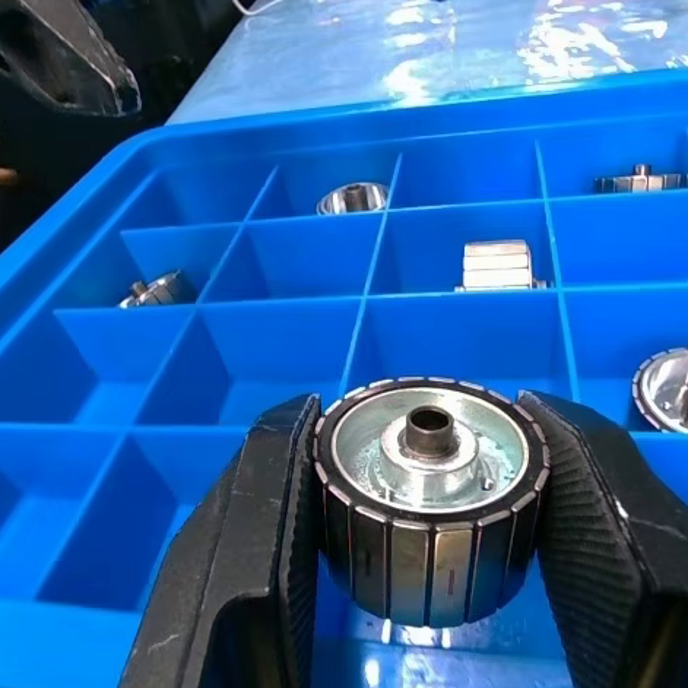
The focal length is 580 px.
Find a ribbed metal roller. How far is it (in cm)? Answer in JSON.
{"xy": [433, 466], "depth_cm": 7.7}
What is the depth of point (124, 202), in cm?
22.5
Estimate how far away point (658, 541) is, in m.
0.061
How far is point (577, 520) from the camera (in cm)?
7.1
